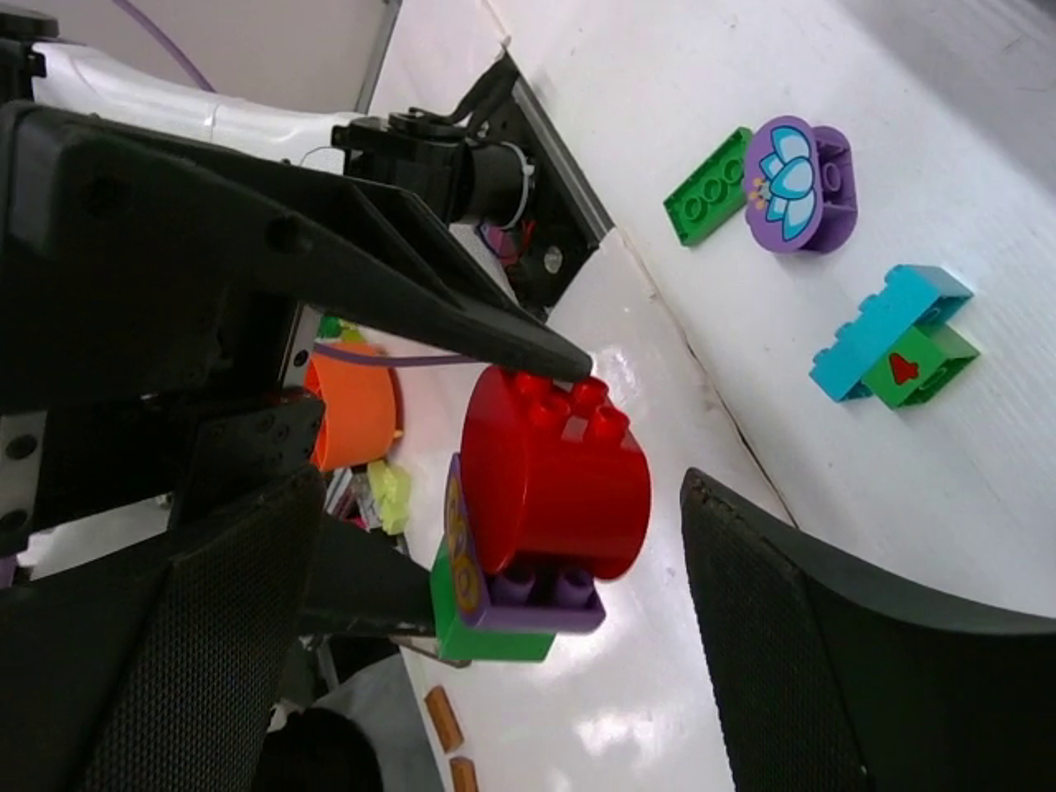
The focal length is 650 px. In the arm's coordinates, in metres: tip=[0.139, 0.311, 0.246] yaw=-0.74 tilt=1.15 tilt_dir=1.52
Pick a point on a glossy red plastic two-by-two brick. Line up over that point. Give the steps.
Glossy red plastic two-by-two brick: at (555, 471)
Going straight down, the gripper lands at: (509, 476)
Error right in the image ~ 0.011 m
Error up in the image ~ 0.002 m
Image right, in the arm's axes = (cos(yaw), sin(yaw)) = (cos(-0.74), sin(-0.74)) = (0.738, -0.674)
Image up, in the arm's axes = (-sin(yaw), cos(yaw)) = (0.674, 0.738)
Move = error right * image right + error up * image up = 0.011 * (0.738, -0.674) + 0.002 * (0.674, 0.738) = (0.009, -0.006) m
Target = tip + move = (0.139, 0.311) + (0.009, -0.006) = (0.148, 0.305) m
Length of the move = sqrt(0.009**2 + (-0.006)**2) = 0.011 m
Lined up before the move (within 0.02 m)? 0.011 < 0.02, so yes
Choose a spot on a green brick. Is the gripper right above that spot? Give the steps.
Green brick: at (933, 347)
Going straight down, the gripper lands at: (509, 476)
Error right in the image ~ 0.005 m
Error up in the image ~ 0.029 m
Image right, in the arm's axes = (cos(yaw), sin(yaw)) = (cos(-0.74), sin(-0.74)) = (0.738, -0.674)
Image up, in the arm's axes = (-sin(yaw), cos(yaw)) = (0.674, 0.738)
Move = error right * image right + error up * image up = 0.005 * (0.738, -0.674) + 0.029 * (0.674, 0.738) = (0.023, 0.018) m
Target = tip + move = (0.139, 0.311) + (0.023, 0.018) = (0.162, 0.329) m
Length of the move = sqrt(0.023**2 + 0.018**2) = 0.029 m
Lined up (within 0.02 m)? 0.029 >= 0.02, so no
